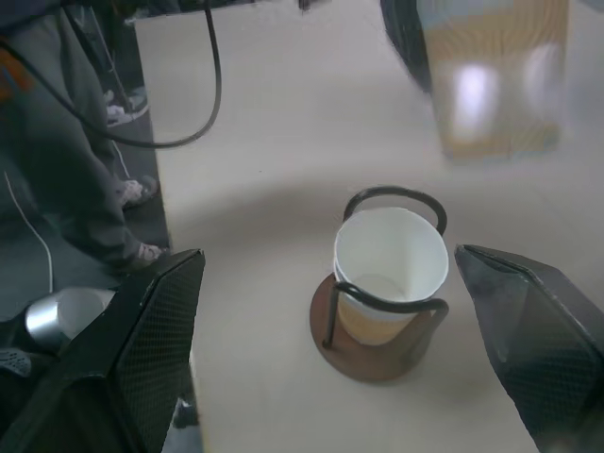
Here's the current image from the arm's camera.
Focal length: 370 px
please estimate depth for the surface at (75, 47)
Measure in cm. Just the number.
76.9
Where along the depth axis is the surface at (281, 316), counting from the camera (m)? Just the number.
0.327
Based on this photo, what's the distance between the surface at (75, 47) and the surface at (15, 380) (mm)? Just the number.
696
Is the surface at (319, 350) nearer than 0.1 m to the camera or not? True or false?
False
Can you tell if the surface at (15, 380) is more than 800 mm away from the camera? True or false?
False
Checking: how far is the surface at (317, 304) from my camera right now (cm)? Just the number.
32.5
